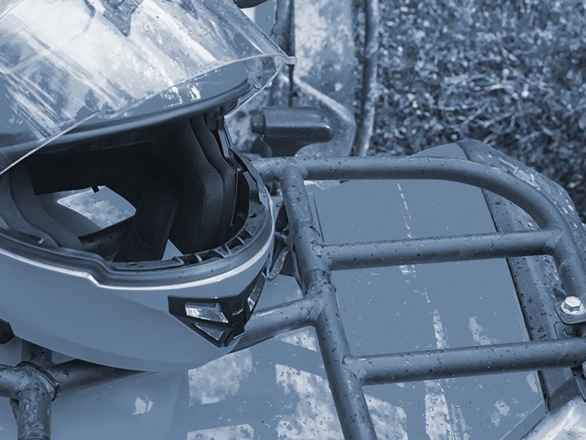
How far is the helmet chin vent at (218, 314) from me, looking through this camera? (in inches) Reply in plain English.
The range from the camera to the helmet chin vent at (218, 314) is 40 inches.
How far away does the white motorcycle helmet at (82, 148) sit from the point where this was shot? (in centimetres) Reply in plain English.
The estimated depth of the white motorcycle helmet at (82, 148) from the camera is 103 centimetres.
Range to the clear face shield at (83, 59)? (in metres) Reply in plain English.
In this image, the depth of the clear face shield at (83, 59) is roughly 0.98 metres.
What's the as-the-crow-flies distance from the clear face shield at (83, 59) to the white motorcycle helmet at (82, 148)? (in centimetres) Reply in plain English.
The vector from the clear face shield at (83, 59) to the white motorcycle helmet at (82, 148) has a length of 8 centimetres.
